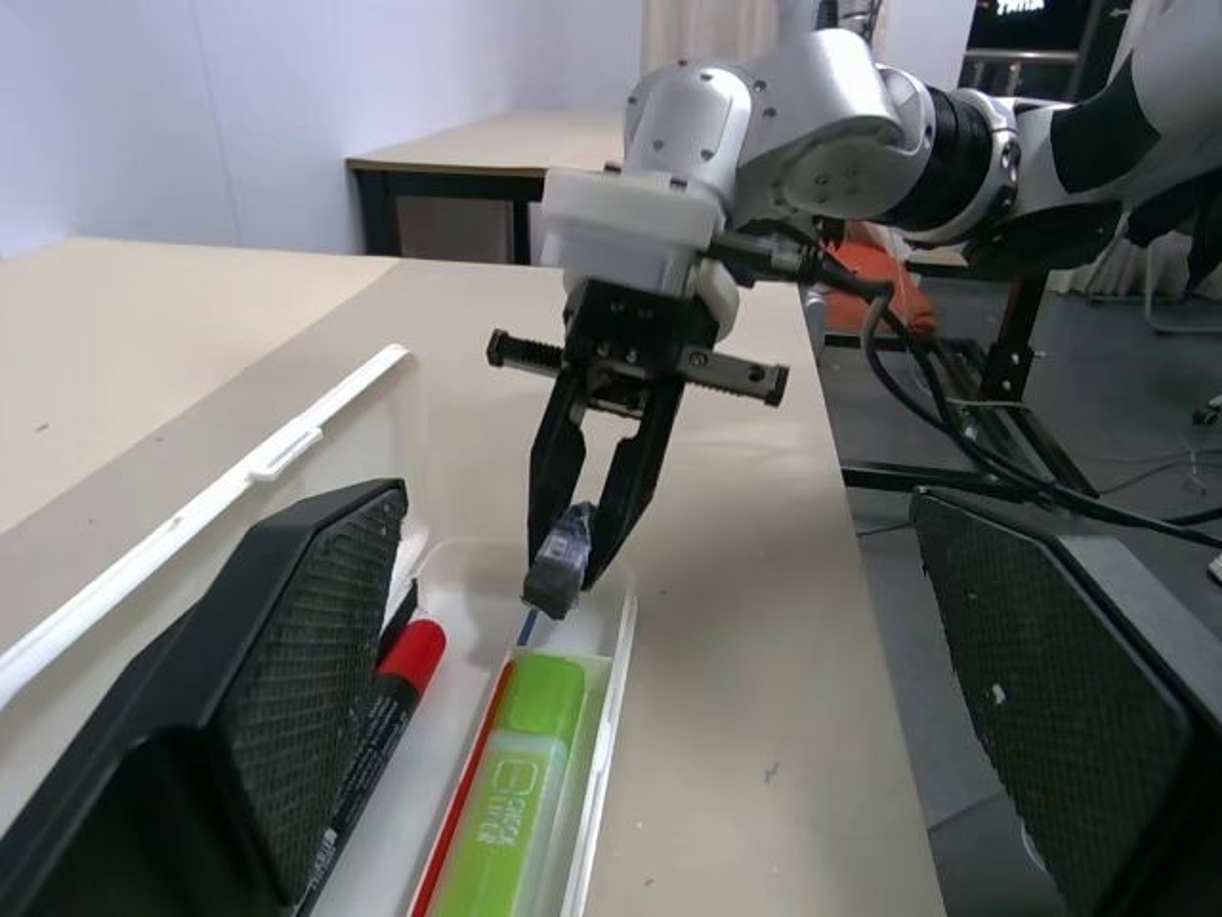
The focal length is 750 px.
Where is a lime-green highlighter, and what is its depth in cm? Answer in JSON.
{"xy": [493, 864], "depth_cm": 19.6}
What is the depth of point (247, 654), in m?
0.061
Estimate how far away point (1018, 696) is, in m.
0.077
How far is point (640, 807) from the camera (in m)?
0.219
